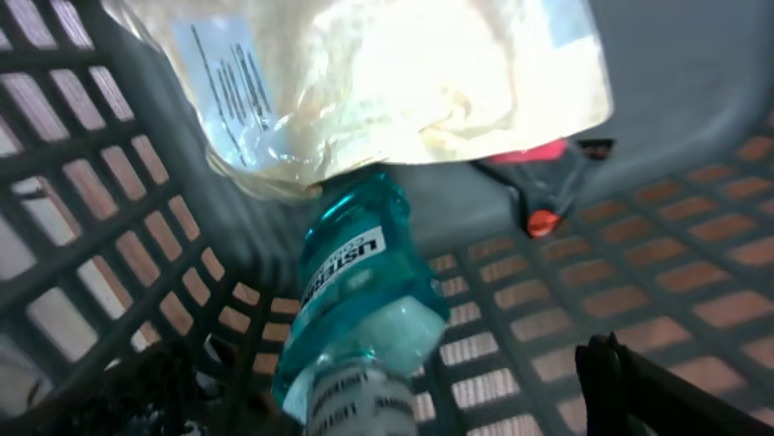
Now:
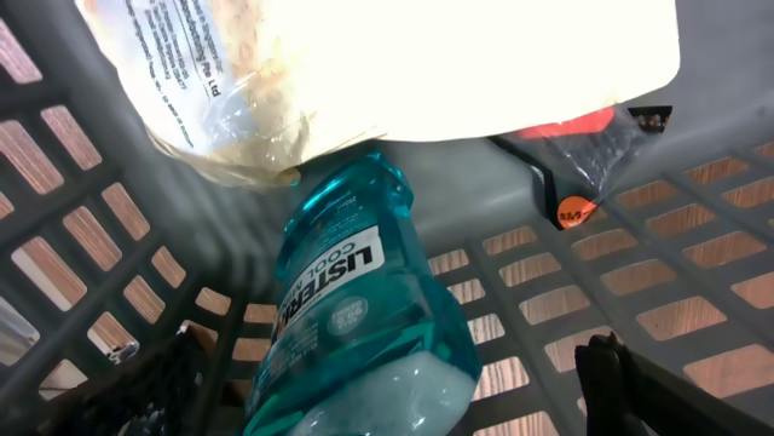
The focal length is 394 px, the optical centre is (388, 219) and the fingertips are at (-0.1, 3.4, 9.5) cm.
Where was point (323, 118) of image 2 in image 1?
[342, 145]
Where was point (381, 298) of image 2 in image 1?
[382, 267]
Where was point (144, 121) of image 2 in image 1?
[211, 147]
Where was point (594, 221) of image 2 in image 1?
[558, 230]
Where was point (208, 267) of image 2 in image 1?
[243, 265]
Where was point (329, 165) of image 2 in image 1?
[344, 183]
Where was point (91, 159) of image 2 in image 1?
[161, 177]
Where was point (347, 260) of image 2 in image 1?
[358, 249]
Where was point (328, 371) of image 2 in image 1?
[344, 313]
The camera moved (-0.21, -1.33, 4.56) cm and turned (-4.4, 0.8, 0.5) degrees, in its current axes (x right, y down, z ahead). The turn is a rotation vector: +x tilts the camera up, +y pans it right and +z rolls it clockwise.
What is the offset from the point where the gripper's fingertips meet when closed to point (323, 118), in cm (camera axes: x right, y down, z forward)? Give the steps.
Same point in image 1: (342, 145)
Lens distortion: small
With the camera's turn undone = (342, 145) rotated by (4.4, -0.8, -0.5) degrees = (335, 113)
Disparity in x = 335 - 323 = 12 px
Pixels from centre = 335 - 388 = -53 px
Depth = (focal length * move right - pixels from centre * move ahead) / disparity = (394 * (-0.21) - (-53) * 4.56) / 12 = (-82.74 - (-241.68)) / 12 = 158.94 / 12 = 13.2 cm
Right of the camera = (x - centre x) * depth / focal length = (323 - 388) * 13.2 / 394 = -2.2 cm
Down from the camera = (y - centre y) * depth / focal length = (118 - 219) * 13.2 / 394 = -3.4 cm
Offset = (right, down, depth) - fingertips = (-2.2, -3.4, 13.2) - (-0.1, 3.4, 9.5) = (-2.1, -6.8, 3.7) cm
Would the fingertips close on that exact spot? no
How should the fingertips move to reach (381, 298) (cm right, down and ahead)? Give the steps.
Same point in image 1: (382, 267)
Lens distortion: small
With the camera's turn undone = (382, 267) rotated by (4.4, -0.8, -0.5) degrees = (377, 237)
Disparity in y = 237 - 298 = -61 px
Pixels from centre = 237 - 219 = 18 px
Depth = (focal length * move down - pixels from centre * move ahead) / disparity = (394 * (-1.33) - 18 * 4.56) / (-61) = (-524.02 - 82.08) / (-61) = -606.1 / (-61) = 9.9 cm
Right of the camera = (x - centre x) * depth / focal length = (381 - 388) * 9.9 / 394 = -0.2 cm
Down from the camera = (y - centre y) * depth / focal length = (298 - 219) * 9.9 / 394 = 2.0 cm
Offset = (right, down, depth) - fingertips = (-0.2, 2.0, 9.9) - (-0.1, 3.4, 9.5) = (-0.1, -1.4, 0.4) cm
Would the fingertips close on that exact spot? maybe
